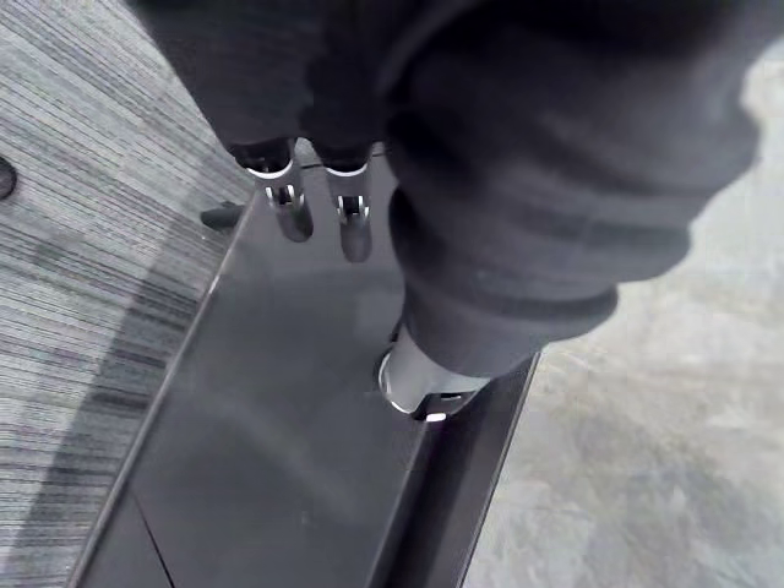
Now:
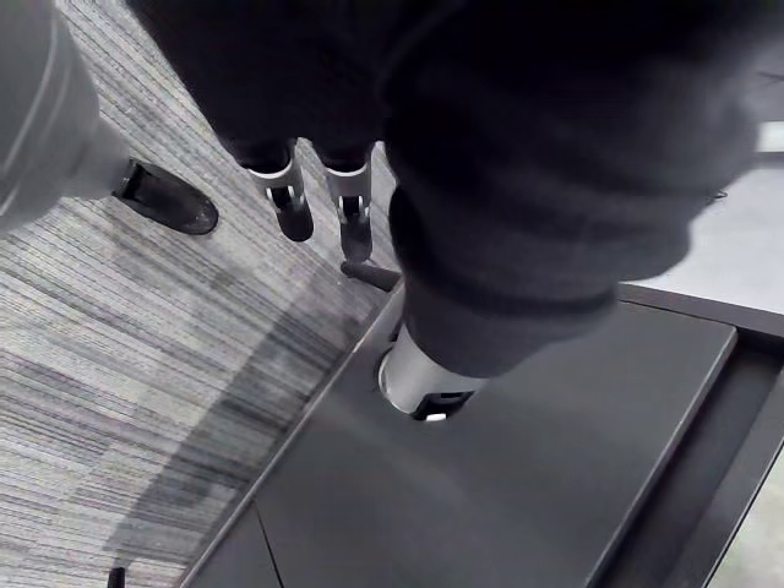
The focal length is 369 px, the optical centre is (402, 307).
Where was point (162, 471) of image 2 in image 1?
[41, 488]
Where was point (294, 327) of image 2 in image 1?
[163, 297]
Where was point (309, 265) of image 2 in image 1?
[158, 220]
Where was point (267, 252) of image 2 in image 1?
[97, 212]
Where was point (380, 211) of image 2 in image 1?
hidden
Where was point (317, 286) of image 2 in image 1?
[177, 244]
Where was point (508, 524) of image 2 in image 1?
[353, 394]
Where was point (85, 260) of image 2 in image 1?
out of view
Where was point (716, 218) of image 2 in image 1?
hidden
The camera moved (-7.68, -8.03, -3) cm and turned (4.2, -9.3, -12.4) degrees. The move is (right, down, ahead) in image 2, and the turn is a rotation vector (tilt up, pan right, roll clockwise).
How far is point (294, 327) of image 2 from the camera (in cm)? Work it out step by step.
Same point in image 1: (163, 297)
Lens distortion: small
Corrected for the turn = (163, 297) rotated by (-4.2, 9.3, 12.4) degrees = (245, 283)
Parallax in x = 245 - 294 = -49 px
Pixels from centre = 245 - 402 = -157 px
Depth = (focal length * move right - pixels from centre * move ahead) / parallax = (369 * (-7.68) - (-157) * (-3)) / (-49) = (-2833.92 - 471) / (-49) = -3304.92 / (-49) = 67.4 cm
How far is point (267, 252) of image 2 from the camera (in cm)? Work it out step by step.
Same point in image 1: (97, 212)
Lens distortion: small
Corrected for the turn = (97, 212) rotated by (-4.2, 9.3, 12.4) degrees = (211, 199)
Parallax in x = 211 - 267 = -56 px
Pixels from centre = 211 - 402 = -191 px
Depth = (focal length * move right - pixels from centre * move ahead) / parallax = (369 * (-7.68) - (-191) * (-3)) / (-56) = (-2833.92 - 573) / (-56) = -3406.92 / (-56) = 60.8 cm
